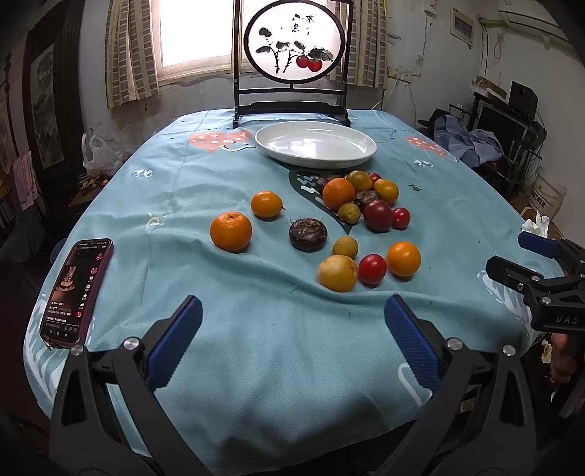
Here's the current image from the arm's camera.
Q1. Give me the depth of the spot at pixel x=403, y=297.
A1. 18.1 cm

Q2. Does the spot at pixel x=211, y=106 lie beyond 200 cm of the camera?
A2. No

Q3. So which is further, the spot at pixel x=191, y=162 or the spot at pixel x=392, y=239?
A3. The spot at pixel x=191, y=162

